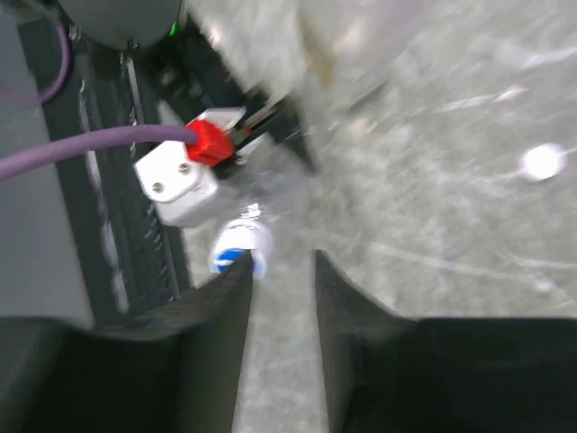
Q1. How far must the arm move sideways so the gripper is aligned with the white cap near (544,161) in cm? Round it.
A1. right: 29 centimetres

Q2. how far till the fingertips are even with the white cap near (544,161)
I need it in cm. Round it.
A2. about 22 centimetres

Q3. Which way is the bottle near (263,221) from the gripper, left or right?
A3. left

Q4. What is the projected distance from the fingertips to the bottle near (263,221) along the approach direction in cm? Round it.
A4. about 5 centimetres

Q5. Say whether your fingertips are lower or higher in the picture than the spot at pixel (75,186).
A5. lower

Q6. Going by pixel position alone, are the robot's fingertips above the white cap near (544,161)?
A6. no

